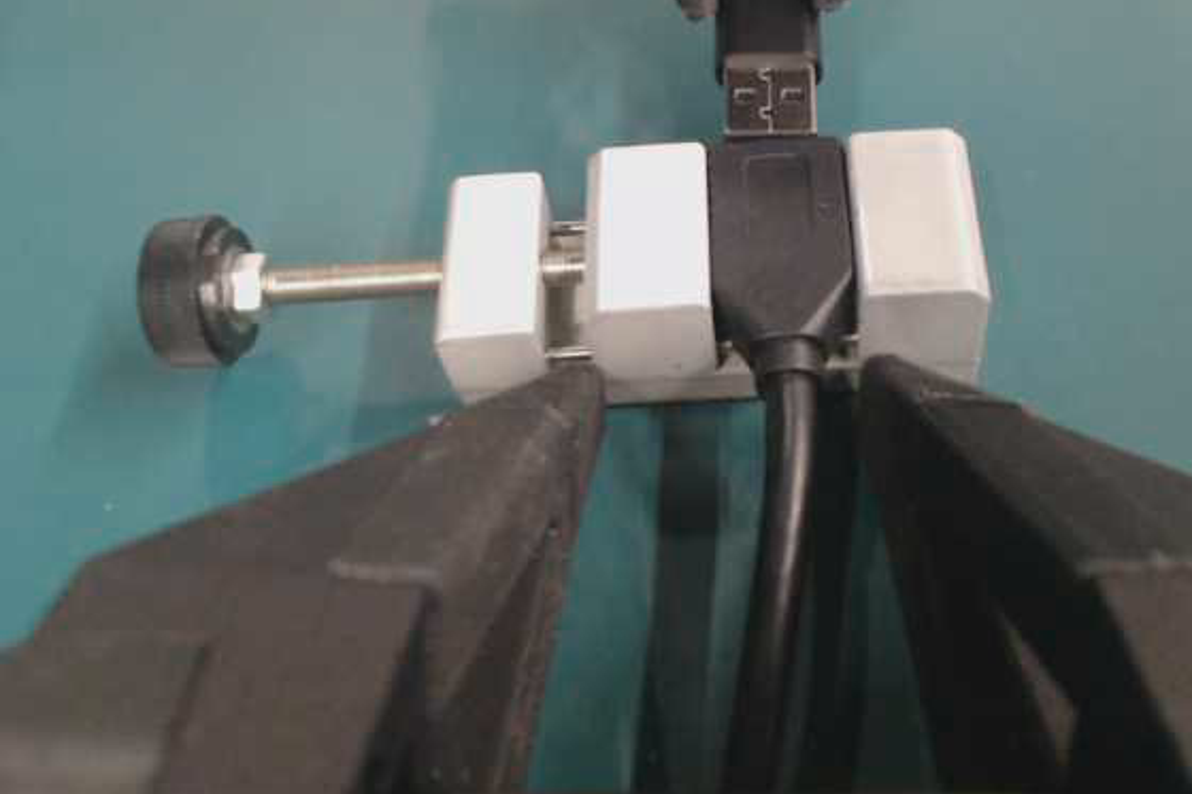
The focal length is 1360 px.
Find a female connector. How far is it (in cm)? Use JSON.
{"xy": [777, 237], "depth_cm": 14.3}
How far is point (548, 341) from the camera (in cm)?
15.1
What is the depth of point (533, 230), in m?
0.148
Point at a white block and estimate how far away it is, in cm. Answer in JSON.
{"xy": [652, 260], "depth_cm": 13.7}
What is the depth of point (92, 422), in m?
0.163
